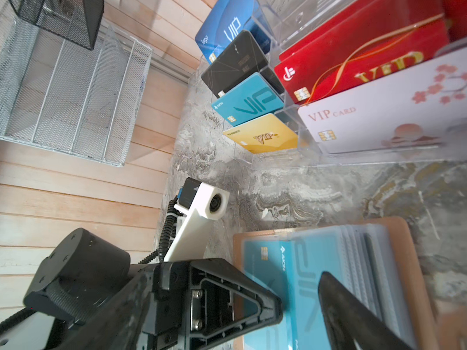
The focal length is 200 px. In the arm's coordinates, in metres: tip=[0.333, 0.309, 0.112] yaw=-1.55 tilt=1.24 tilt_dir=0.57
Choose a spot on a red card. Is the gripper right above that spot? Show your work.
Red card: at (305, 68)
Going straight down, the gripper lands at: (341, 280)
Offset right in the image ~ 0.044 m (as if seen from straight overhead; perspective puts the point's pixel left of the landing spot)
Offset up in the image ~ 0.119 m
Image right, in the arm's axes = (cos(yaw), sin(yaw)) = (cos(-1.55), sin(-1.55)) = (0.021, -1.000)
Image up, in the arm's axes = (-sin(yaw), cos(yaw)) = (1.000, 0.021)
Move = offset right * image right + offset up * image up = 0.044 * (0.021, -1.000) + 0.119 * (1.000, 0.021) = (0.120, -0.042) m
New position = tip + move = (0.333, 0.309) + (0.120, -0.042) = (0.453, 0.267) m
Distance to move = sqrt(0.120**2 + (-0.042)**2) = 0.127 m
Lined up (within 0.02 m)? 0.127 >= 0.02, so no
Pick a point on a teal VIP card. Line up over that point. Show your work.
Teal VIP card: at (252, 100)
Going straight down, the gripper lands at: (341, 280)
Offset right in the image ~ -0.012 m
Offset up in the image ~ 0.142 m
Image right, in the arm's axes = (cos(yaw), sin(yaw)) = (cos(-1.55), sin(-1.55)) = (0.021, -1.000)
Image up, in the arm's axes = (-sin(yaw), cos(yaw)) = (1.000, 0.021)
Move = offset right * image right + offset up * image up = -0.012 * (0.021, -1.000) + 0.142 * (1.000, 0.021) = (0.142, 0.015) m
New position = tip + move = (0.333, 0.309) + (0.142, 0.015) = (0.475, 0.324) m
Distance to move = sqrt(0.142**2 + 0.015**2) = 0.143 m
Lined up before the move (within 0.02 m)? 0.143 >= 0.02, so no
